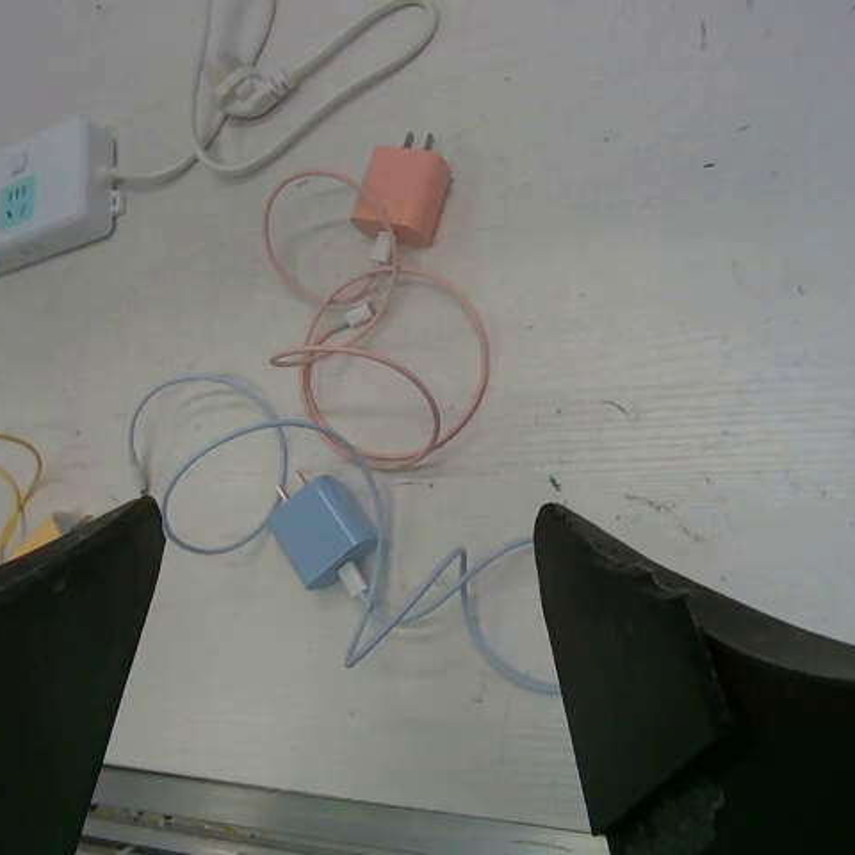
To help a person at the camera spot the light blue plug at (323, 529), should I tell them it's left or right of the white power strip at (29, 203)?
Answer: right
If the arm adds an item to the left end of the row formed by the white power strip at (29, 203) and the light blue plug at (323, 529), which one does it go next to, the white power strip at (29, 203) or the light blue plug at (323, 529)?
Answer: the white power strip
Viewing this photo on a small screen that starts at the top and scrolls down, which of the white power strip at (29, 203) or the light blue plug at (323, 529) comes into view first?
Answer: the white power strip
